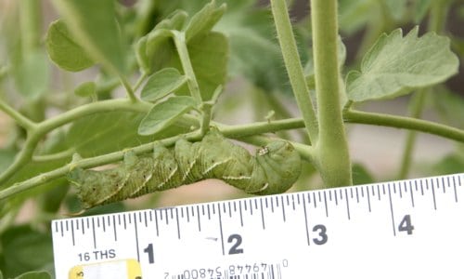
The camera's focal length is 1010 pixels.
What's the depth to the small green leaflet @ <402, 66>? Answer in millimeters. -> 307
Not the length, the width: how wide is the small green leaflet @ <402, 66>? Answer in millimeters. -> 19
